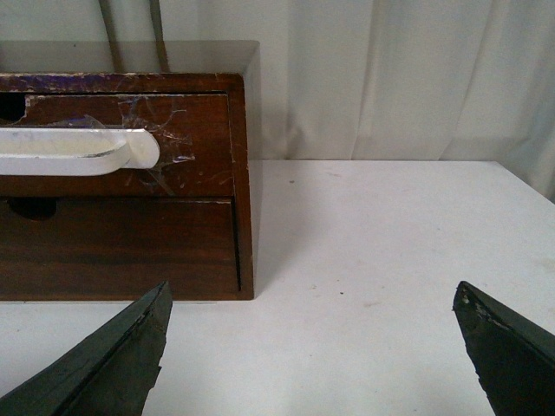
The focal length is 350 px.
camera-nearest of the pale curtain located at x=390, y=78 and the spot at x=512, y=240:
spot at x=512, y=240
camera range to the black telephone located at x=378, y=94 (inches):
not in frame
